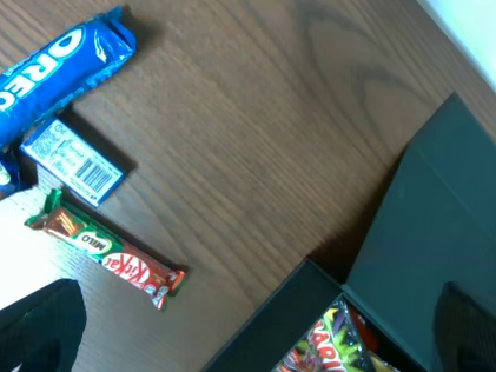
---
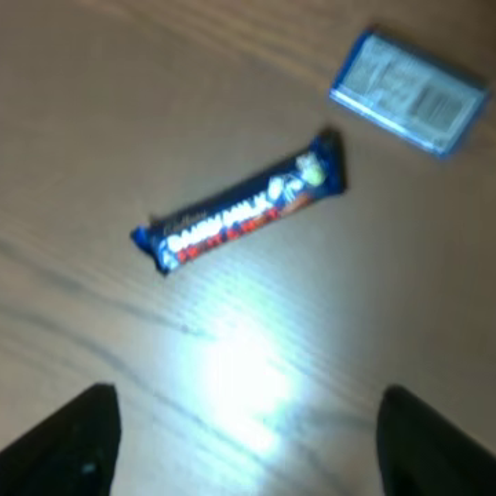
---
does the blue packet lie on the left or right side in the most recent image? right
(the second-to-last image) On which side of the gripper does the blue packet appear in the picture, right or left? left
